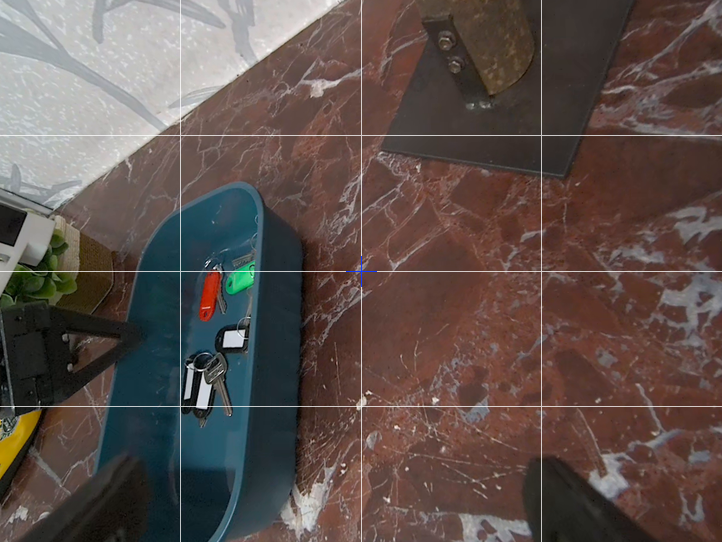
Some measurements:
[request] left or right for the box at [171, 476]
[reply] left
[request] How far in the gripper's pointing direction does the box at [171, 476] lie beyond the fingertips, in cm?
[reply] approximately 16.4 cm
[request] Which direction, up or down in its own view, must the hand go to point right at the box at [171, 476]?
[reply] down
